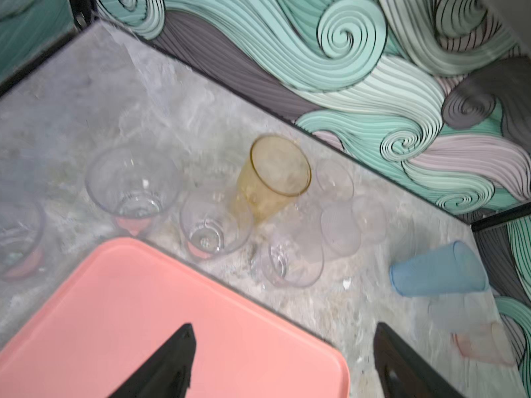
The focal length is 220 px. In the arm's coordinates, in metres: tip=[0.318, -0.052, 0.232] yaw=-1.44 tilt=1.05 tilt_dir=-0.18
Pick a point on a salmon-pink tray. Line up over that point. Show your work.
Salmon-pink tray: pixel (130, 295)
Where the gripper would land: (196, 332)
Error right in the image ≈ -0.080 m
Error up in the image ≈ 0.036 m
Image right, in the arm's axes = (cos(yaw), sin(yaw)) = (cos(-1.44), sin(-1.44)) = (0.130, -0.991)
Image up, in the arm's axes = (-sin(yaw), cos(yaw)) = (0.991, 0.130)
Move = error right × image right + error up × image up = -0.080 × (0.130, -0.991) + 0.036 × (0.991, 0.130) = (0.025, 0.084) m
New position = tip + move = (0.318, -0.052) + (0.025, 0.084) = (0.343, 0.032) m
Length of the move = √(0.025² + 0.084²) = 0.088 m
Lined up before moving (within 0.02 m)? 0.088 ≥ 0.02, so no
